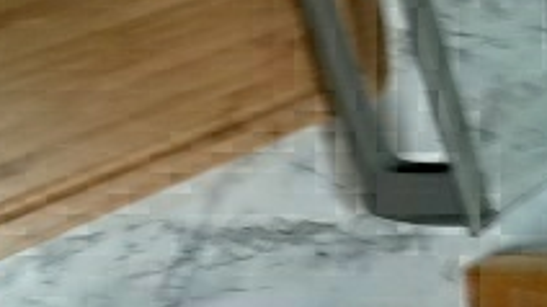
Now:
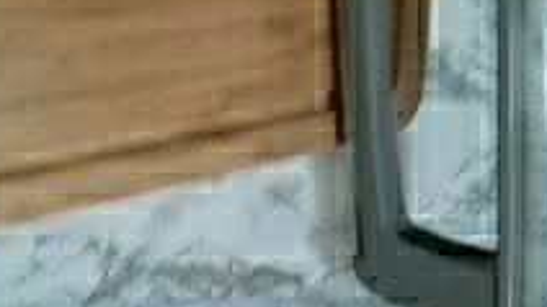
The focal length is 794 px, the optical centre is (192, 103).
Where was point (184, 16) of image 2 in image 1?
[191, 51]
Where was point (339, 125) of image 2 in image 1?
[329, 103]
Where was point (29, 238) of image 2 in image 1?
[122, 227]
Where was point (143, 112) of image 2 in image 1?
[178, 122]
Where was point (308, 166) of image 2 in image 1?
[314, 136]
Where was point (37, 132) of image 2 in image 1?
[109, 150]
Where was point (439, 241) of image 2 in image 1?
[420, 167]
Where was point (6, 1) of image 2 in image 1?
[69, 69]
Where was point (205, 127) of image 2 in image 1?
[225, 124]
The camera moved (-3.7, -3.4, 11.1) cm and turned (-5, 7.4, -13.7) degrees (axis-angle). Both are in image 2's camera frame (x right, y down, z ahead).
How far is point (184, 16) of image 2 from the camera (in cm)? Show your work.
Same point in image 1: (191, 51)
Lens distortion: small
With the camera's turn undone = (191, 51) rotated by (5, -7.4, 13.7) degrees = (109, -30)
Parallax in x = 109 - 184 = -75 px
Pixels from centre = 109 - 192 = -83 px
Depth = (focal length * move right - pixels from centre * move ahead) / parallax = (794 * (-3.7) - (-83) * 11.1) / (-75) = (-2937.8 - (-921.3)) / (-75) = -2016.5 / (-75) = 26.9 cm
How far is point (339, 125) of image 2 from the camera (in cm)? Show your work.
Same point in image 1: (329, 103)
Lens distortion: small
With the camera's turn undone = (329, 103) rotated by (5, -7.4, 13.7) degrees = (231, 55)
Parallax in x = 231 - 339 = -108 px
Pixels from centre = 231 - 192 = 39 px
Depth = (focal length * move right - pixels from centre * move ahead) / parallax = (794 * (-3.7) - 39 * 11.1) / (-108) = (-2937.8 - 432.9) / (-108) = -3370.7 / (-108) = 31.2 cm
